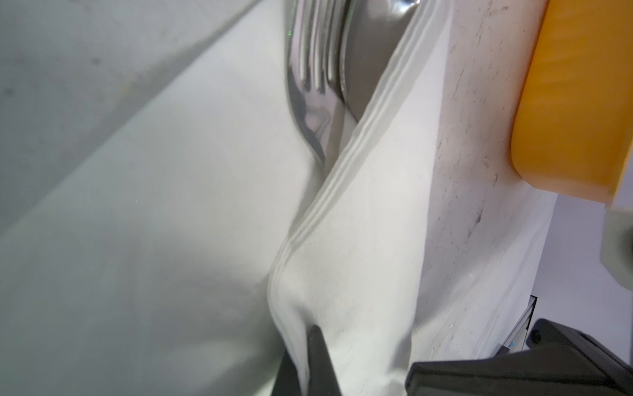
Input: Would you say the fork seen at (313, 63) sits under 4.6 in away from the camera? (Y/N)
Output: Y
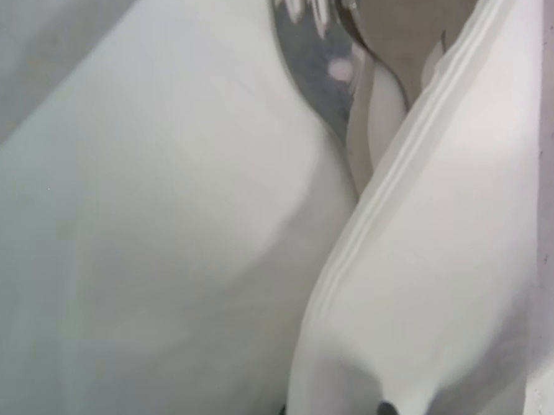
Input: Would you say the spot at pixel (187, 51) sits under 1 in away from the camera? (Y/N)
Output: N
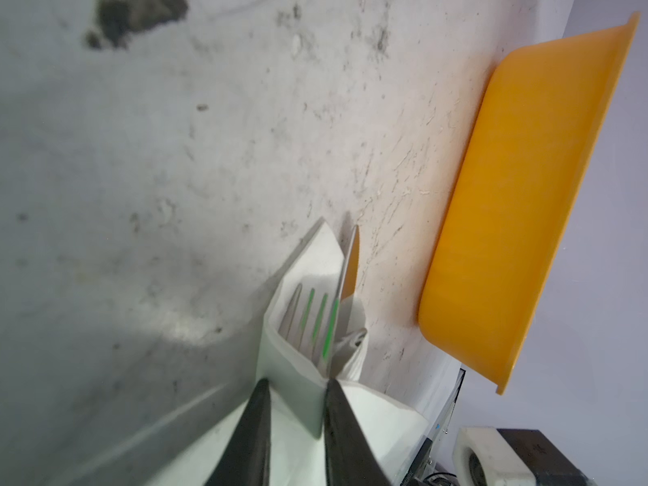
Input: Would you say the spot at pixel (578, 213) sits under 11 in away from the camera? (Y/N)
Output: N
